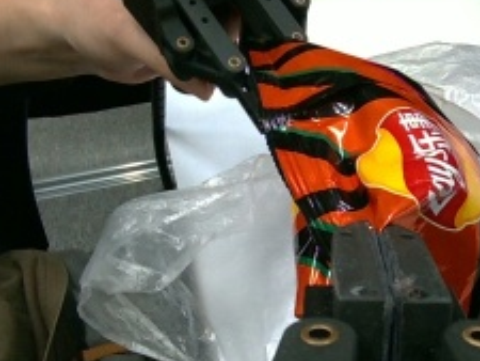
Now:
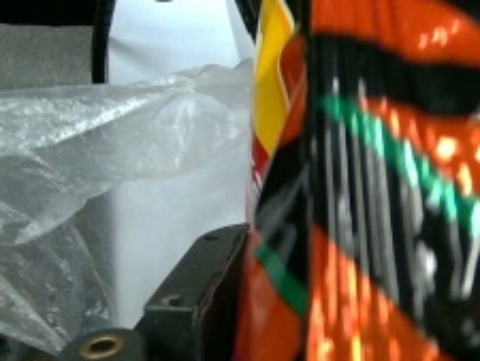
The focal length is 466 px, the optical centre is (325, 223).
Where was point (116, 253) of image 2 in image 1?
[202, 294]
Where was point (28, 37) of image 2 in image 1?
[70, 125]
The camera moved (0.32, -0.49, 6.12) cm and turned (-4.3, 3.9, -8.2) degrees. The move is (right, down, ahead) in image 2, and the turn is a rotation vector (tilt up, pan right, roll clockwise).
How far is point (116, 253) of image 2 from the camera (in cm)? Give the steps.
Same point in image 1: (202, 294)
Lens distortion: small
Without the rotation = (202, 294) rotated by (4.3, -3.9, 8.2) degrees = (162, 239)
Disparity in x = 162 - 116 = 46 px
Pixels from centre = 162 - 325 = -163 px
Depth = (focal length * move right - pixels from centre * move ahead) / disparity = (466 * 0.32 - (-163) * 6.12) / 46 = (149.12 - (-997.56)) / 46 = 1146.68 / 46 = 24.9 cm
